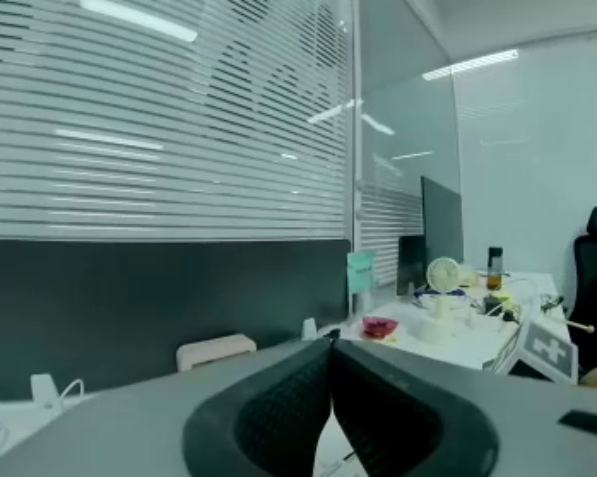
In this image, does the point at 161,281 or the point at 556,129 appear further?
the point at 556,129

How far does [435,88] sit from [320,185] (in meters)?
1.281

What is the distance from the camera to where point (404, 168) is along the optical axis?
1.045m

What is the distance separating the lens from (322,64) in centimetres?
72.1

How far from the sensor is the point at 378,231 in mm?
903

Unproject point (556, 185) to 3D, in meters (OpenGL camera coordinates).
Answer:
(1.680, 0.321, -1.191)

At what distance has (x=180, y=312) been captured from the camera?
16.87 inches

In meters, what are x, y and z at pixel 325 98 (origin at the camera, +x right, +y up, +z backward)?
(0.081, 0.440, -0.736)

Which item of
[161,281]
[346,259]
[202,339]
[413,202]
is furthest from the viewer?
[413,202]

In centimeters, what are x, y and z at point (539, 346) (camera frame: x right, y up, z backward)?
(20.7, -10.0, -16.3)

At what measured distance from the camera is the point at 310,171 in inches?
27.85

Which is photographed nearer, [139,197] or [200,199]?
[139,197]

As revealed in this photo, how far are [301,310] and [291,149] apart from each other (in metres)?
0.414

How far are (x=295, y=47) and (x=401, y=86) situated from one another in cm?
64.3

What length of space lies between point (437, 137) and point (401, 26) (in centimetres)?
67.3

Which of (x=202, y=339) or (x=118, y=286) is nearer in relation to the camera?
(x=118, y=286)

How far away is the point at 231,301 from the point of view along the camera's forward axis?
49.3 centimetres

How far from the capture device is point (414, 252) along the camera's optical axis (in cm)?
102.1

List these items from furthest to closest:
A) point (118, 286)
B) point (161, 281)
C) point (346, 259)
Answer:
point (346, 259), point (161, 281), point (118, 286)

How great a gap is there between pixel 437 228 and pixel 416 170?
36.9 cm

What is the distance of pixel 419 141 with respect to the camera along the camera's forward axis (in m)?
1.163

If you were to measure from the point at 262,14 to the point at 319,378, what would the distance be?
0.827 metres

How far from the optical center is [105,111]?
0.375 m
